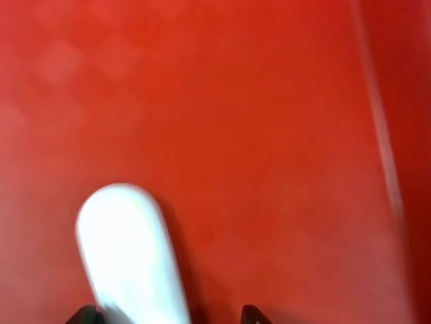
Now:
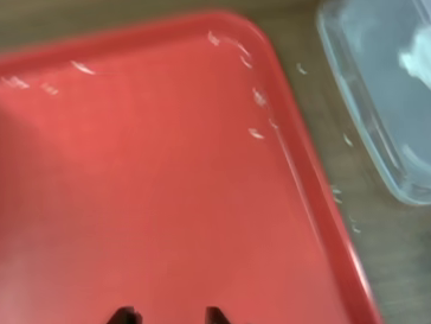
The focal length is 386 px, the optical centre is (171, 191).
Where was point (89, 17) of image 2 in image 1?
out of view
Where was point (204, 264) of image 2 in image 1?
[82, 174]
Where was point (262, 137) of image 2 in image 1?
out of view
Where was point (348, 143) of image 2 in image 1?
out of view
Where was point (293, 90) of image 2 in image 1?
out of view
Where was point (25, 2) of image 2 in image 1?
out of view
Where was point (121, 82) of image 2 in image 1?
out of view
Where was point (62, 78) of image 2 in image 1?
out of view
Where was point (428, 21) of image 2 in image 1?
out of view
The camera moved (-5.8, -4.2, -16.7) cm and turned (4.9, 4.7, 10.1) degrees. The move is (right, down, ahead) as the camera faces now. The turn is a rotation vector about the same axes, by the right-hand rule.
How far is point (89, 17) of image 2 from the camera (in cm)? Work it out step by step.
Match in image 1: out of view, so can't triangulate
Depth by eye ≈ 33.3 cm
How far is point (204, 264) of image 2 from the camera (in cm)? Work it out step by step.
Match in image 1: (82, 174)
Lens distortion: small
With the camera's turn undone = (82, 174) rotated by (-4.9, -4.7, -10.1) degrees = (49, 226)
Disparity in x = 49 - 204 = -155 px
Pixels from centre = 49 - 171 = -122 px
Depth = (focal length · move right - pixels from centre · move ahead) / disparity = (386 · (-5.8) - (-122) · (-16.7)) / (-155) = (-2238.8 - 2037.4) / (-155) = -4276.2 / (-155) = 27.6 cm
